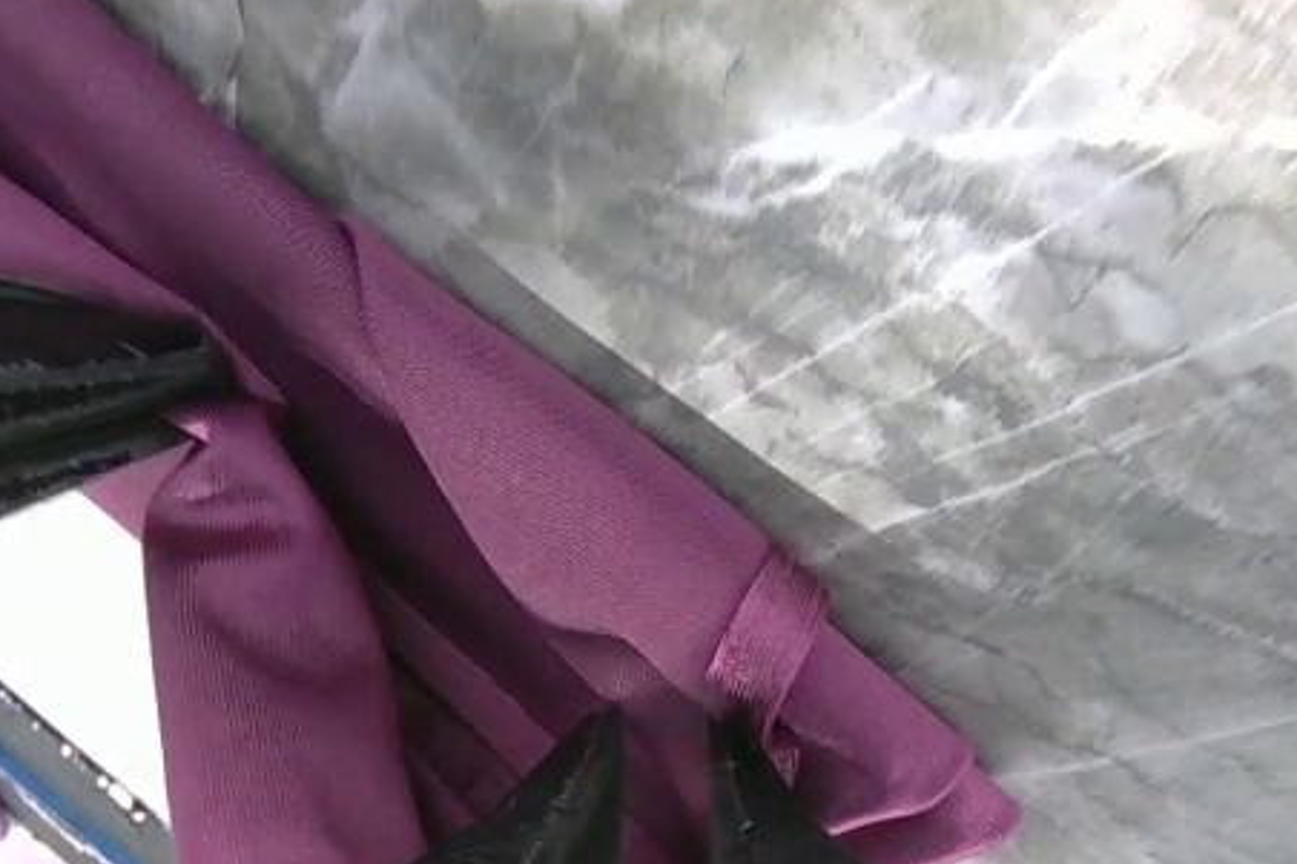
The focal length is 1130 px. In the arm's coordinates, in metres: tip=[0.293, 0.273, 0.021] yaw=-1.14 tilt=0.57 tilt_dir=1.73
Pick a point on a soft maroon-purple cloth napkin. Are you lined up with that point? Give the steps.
Soft maroon-purple cloth napkin: pixel (423, 555)
Where the gripper would land: (661, 744)
Gap right in the picture ≈ -0.036 m
Gap up in the picture ≈ 0.019 m
Picture right, in the arm's axes = (cos(yaw), sin(yaw)) = (cos(-1.14), sin(-1.14)) = (0.418, -0.909)
Picture up, in the arm's axes = (-sin(yaw), cos(yaw)) = (0.909, 0.418)
Move = gap right × picture right + gap up × picture up = -0.036 × (0.418, -0.909) + 0.019 × (0.909, 0.418) = (0.002, 0.041) m
New position = tip + move = (0.293, 0.273) + (0.002, 0.041) = (0.295, 0.314) m
Distance to move = √(0.002² + 0.041²) = 0.041 m
Lined up (within 0.02 m)? 0.041 ≥ 0.02, so no
